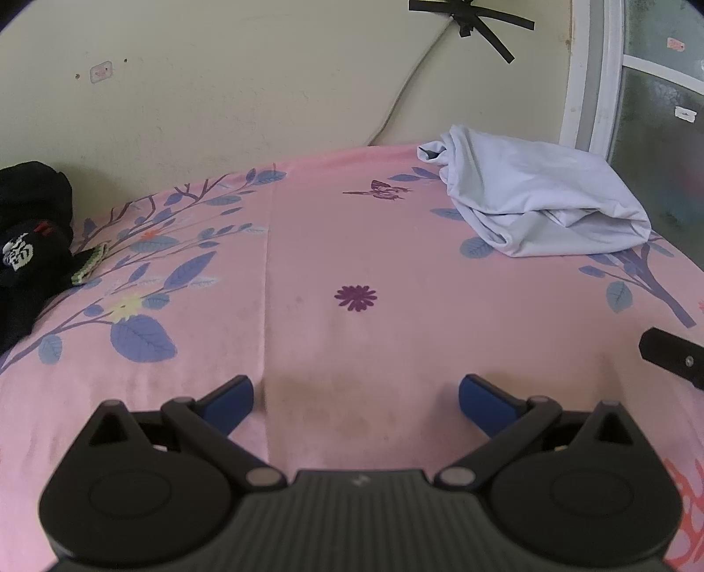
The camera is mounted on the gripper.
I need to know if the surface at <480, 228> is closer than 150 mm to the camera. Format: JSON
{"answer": false}
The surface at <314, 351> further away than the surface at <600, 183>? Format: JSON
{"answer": false}
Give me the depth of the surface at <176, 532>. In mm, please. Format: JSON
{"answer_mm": 39}
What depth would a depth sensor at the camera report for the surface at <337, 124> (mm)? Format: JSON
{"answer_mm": 388}
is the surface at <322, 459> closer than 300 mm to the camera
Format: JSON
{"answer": true}
